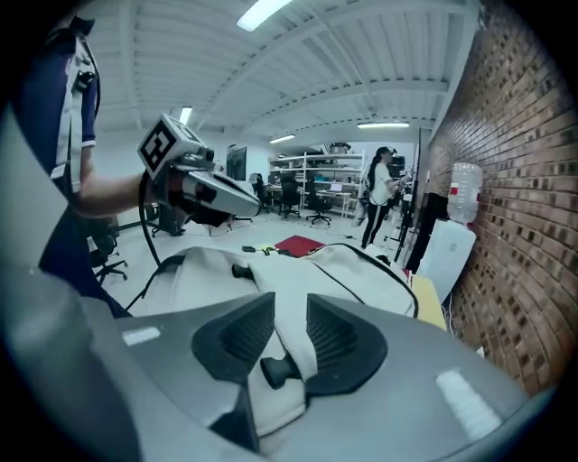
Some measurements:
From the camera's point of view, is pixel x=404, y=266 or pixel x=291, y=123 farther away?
pixel x=291, y=123
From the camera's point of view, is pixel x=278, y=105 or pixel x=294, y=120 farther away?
pixel x=294, y=120
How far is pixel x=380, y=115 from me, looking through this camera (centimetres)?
247
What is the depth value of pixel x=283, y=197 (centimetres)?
390
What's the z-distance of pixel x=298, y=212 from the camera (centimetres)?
397
